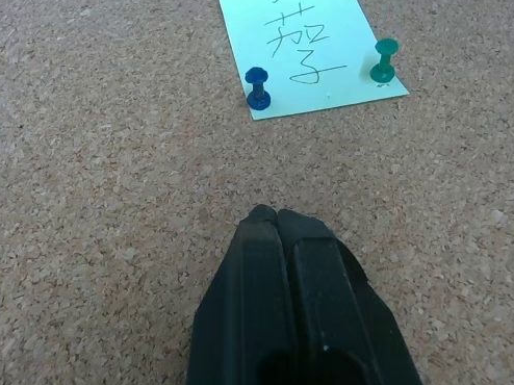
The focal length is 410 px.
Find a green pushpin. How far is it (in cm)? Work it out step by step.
Position in the image: (384, 60)
Endpoints: (381, 83), (386, 39)
Apparent size = sqrt((386 - 381)**2 + (83 - 39)**2) = 44 px
True size ~ 1.4 cm
Depth = focal length * true size / apparent size = 410 * 1.4 / 44 = 13.0 cm
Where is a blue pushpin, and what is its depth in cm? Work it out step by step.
Position in the image: (257, 86)
Endpoints: (255, 66), (259, 109)
Apparent size = sqrt((259 - 255)**2 + (109 - 66)**2) = 43 px
True size ~ 1.4 cm
Depth = focal length * true size / apparent size = 410 * 1.4 / 43 = 13.3 cm
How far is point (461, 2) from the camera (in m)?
0.161
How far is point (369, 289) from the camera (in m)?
0.072
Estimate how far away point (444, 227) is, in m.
0.108
